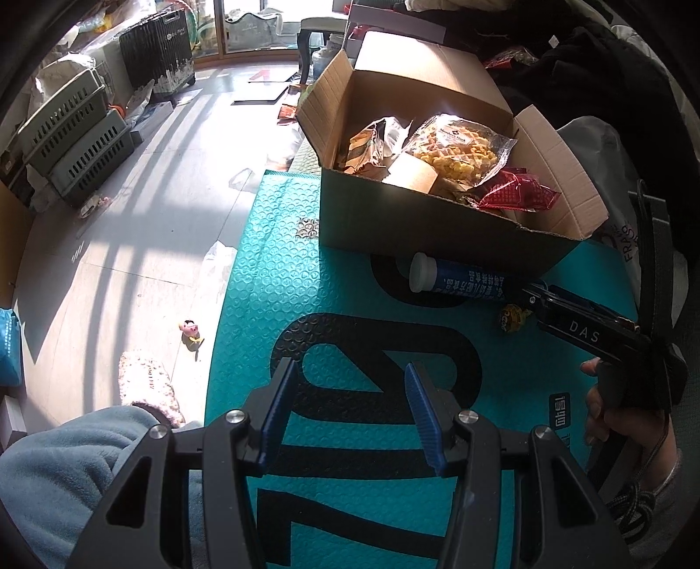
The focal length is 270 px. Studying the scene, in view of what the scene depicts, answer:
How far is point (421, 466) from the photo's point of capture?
0.556 feet

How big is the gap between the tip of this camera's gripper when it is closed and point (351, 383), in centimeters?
6.8

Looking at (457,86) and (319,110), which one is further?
(457,86)

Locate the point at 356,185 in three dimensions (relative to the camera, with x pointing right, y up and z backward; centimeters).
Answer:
(0.5, 7.0, -16.2)

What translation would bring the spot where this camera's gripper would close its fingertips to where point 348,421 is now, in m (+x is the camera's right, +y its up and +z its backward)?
(0.000, -0.056, -0.050)

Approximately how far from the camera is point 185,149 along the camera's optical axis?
85.7 centimetres

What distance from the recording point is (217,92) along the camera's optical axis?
108.2cm

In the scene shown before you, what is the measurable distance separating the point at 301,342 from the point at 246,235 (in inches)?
4.47

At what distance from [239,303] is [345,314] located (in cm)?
8.8

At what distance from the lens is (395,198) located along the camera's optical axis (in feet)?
0.543

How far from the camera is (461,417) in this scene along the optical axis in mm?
73

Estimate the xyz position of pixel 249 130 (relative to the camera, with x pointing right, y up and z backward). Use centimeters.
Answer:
(-41.8, 69.2, -91.4)

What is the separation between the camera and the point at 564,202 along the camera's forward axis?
0.193 m

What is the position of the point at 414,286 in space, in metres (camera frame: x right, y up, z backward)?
(0.053, 0.007, -0.213)

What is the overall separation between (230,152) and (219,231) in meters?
0.397

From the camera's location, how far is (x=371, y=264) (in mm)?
231

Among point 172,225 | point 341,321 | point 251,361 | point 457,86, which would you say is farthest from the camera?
point 172,225

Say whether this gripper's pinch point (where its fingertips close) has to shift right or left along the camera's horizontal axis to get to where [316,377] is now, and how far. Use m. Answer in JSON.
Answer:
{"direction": "left", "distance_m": 0.024}

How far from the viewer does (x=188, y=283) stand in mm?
645

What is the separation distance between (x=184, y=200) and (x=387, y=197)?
0.866m

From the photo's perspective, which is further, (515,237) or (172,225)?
(172,225)

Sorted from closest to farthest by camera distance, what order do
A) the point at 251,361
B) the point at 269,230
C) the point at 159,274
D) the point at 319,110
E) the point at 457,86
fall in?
the point at 319,110 < the point at 251,361 < the point at 269,230 < the point at 457,86 < the point at 159,274

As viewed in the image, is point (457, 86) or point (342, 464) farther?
point (457, 86)

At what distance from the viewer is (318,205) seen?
0.846 ft

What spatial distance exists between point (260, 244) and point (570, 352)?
346mm

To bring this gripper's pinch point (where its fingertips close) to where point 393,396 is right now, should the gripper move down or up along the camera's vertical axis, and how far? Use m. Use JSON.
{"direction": "down", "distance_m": 0.041}

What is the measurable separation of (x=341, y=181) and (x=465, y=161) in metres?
0.150
